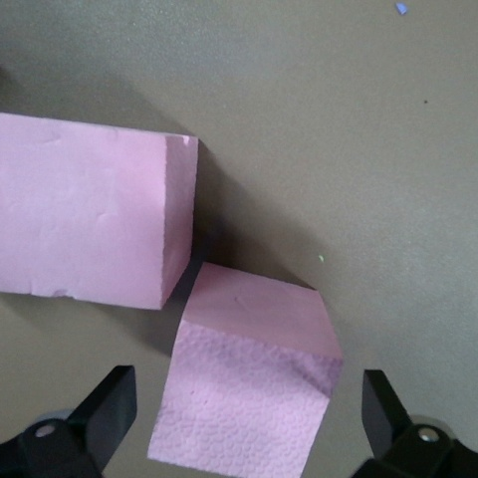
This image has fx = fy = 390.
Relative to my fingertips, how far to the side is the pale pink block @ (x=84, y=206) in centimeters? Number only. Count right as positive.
-5.1
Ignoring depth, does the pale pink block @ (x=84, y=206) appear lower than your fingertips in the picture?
no
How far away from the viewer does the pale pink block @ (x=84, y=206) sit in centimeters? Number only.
12.3
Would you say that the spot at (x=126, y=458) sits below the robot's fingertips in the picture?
yes
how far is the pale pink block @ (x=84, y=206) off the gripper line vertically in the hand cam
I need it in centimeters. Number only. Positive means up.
7.7
